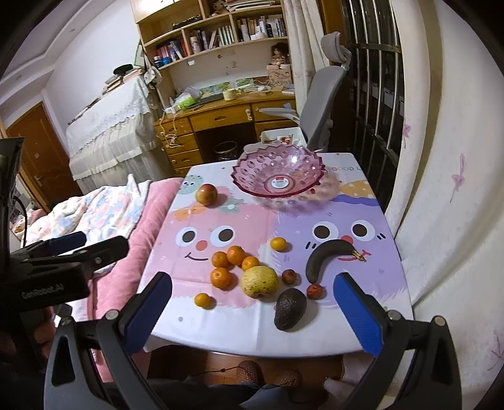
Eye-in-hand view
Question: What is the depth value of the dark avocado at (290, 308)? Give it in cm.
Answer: ~30.8 centimetres

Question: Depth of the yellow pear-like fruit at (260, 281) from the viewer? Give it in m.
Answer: ~0.339 metres

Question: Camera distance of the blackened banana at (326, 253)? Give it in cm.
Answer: ~39.6 centimetres

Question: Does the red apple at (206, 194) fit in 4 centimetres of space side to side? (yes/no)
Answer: no

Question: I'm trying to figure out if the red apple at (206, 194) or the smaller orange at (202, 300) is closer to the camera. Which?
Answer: the smaller orange

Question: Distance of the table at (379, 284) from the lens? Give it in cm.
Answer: ~33.5 centimetres

